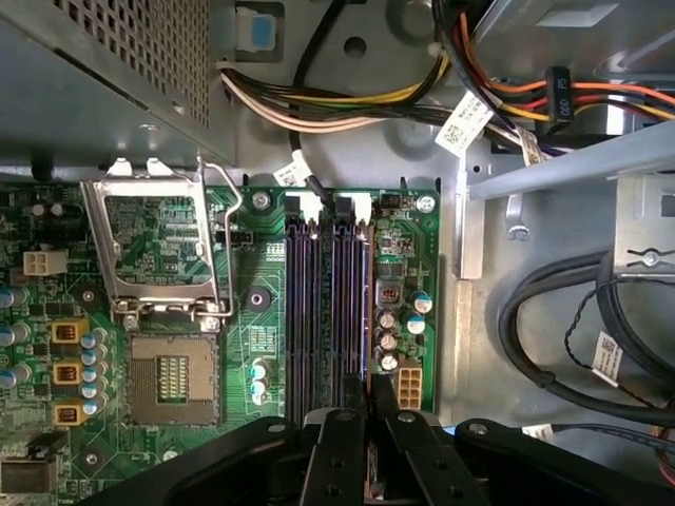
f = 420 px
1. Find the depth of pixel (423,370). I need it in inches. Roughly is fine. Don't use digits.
Seven inches
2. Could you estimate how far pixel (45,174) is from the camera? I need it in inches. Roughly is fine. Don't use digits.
Seven inches
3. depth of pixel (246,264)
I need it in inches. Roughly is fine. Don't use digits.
Seven inches
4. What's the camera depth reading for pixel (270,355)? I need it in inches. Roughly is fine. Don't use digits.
Seven inches
